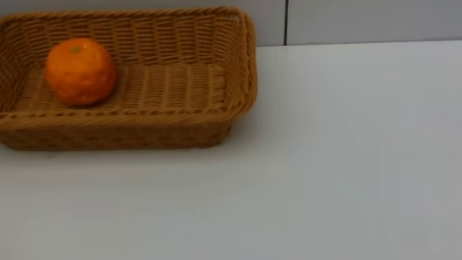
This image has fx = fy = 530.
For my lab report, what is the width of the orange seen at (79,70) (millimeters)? About 73 mm
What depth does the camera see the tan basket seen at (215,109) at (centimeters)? About 48.8 cm
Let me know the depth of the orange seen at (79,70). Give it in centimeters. About 55.7 cm
